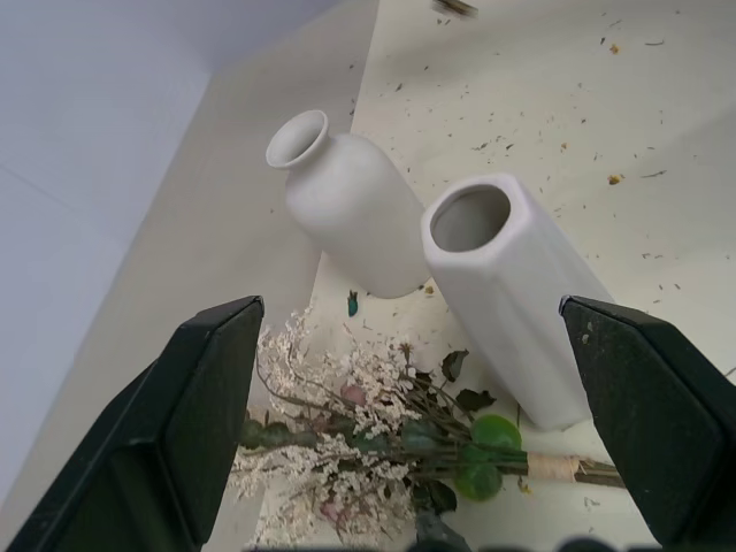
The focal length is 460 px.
From the camera, how far is the point at (457, 92)? (in metres)
0.433 m.
If I'm looking through this camera, how far away is the point at (426, 89)? (in metres)
0.465 m.
how far past the point at (705, 480) is the point at (373, 251), depth-wise
(in metres)
0.242 m.
Report the point-to-point distance between the point at (373, 251) and the point at (457, 92). (in metres)
0.224 m.
Taking the point at (515, 234) as the closer one, how much farther is the point at (300, 512)? (in metres)
0.086 m.
Between the point at (300, 512) and the point at (515, 234), how far is it? (in metres)
0.181 m.
